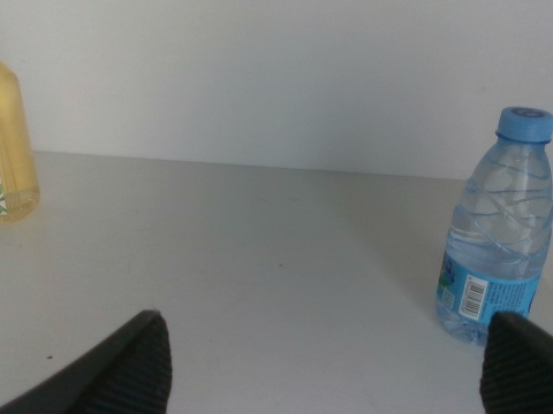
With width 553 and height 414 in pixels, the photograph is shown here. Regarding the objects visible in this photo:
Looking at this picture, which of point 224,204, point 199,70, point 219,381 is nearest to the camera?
point 219,381

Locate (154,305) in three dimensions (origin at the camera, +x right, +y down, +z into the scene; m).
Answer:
(-0.091, 0.074, 0.398)

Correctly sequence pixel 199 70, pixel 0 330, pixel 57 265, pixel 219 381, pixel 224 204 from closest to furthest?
1. pixel 219 381
2. pixel 0 330
3. pixel 57 265
4. pixel 224 204
5. pixel 199 70

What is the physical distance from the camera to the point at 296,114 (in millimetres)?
613

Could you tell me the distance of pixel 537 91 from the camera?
22.69 inches

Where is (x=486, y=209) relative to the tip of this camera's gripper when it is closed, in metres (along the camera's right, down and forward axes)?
(0.123, -0.030, 0.213)

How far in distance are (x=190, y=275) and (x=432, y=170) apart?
1.140 feet

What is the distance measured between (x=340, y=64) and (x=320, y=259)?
9.36 inches

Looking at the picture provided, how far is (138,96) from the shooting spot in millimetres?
617

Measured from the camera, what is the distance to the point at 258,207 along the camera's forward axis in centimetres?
55.0

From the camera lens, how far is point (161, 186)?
1.916 feet

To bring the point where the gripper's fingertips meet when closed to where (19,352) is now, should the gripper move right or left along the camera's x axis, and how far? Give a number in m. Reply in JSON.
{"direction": "left", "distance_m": 0.180}

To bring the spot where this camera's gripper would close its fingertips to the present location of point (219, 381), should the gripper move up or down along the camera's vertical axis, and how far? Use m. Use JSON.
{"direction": "down", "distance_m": 0.079}

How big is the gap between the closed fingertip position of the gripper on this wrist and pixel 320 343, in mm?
259

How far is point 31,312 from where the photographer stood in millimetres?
386

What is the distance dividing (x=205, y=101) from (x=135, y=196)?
140mm

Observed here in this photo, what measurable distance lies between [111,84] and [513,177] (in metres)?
0.464

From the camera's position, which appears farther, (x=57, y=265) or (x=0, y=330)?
(x=57, y=265)

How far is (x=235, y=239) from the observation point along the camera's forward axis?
49.0cm

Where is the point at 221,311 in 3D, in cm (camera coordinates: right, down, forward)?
(-4.1, 7.8, 39.5)

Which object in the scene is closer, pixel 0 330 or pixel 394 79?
pixel 0 330

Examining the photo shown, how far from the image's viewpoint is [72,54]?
59.8cm

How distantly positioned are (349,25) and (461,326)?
34.5cm

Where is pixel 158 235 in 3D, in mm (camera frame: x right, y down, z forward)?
(-109, 26, 490)

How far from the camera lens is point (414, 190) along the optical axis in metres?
0.611

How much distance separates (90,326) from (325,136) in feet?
1.169
